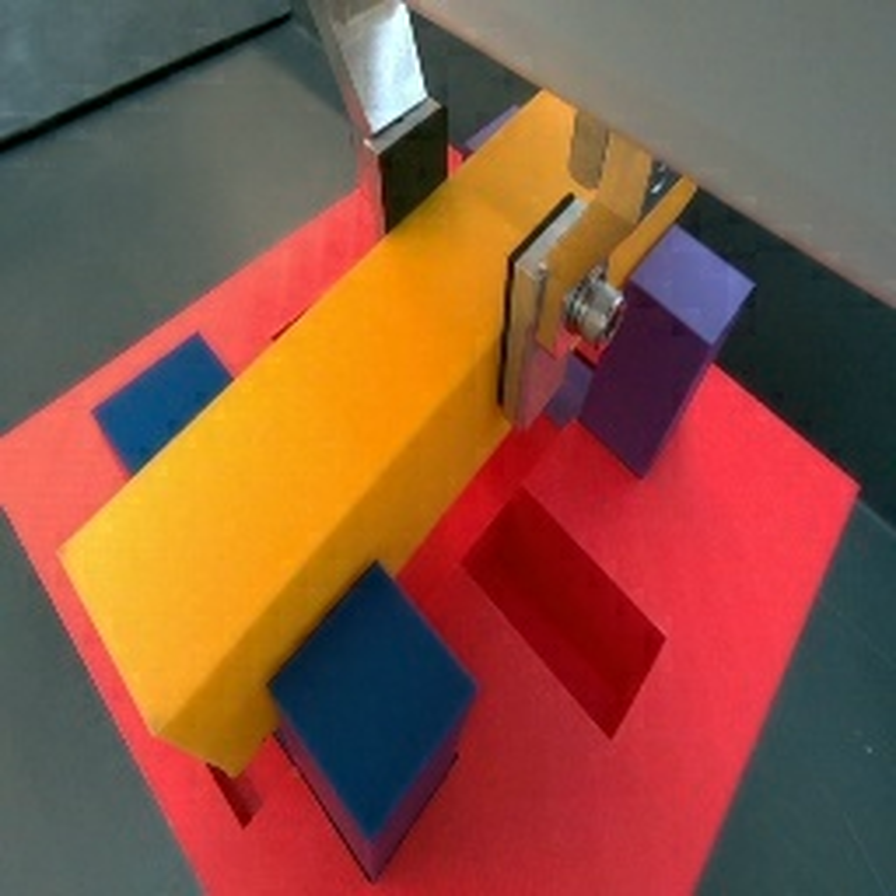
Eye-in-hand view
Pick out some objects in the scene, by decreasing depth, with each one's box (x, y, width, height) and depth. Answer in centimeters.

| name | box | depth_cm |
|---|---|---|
| purple block | [546, 354, 46, 73] | 22.9 |
| red board with slots | [0, 196, 854, 700] | 19.4 |
| purple block | [581, 228, 171, 248] | 16.8 |
| blue block | [94, 336, 137, 136] | 12.8 |
| blue block | [270, 564, 206, 314] | 10.6 |

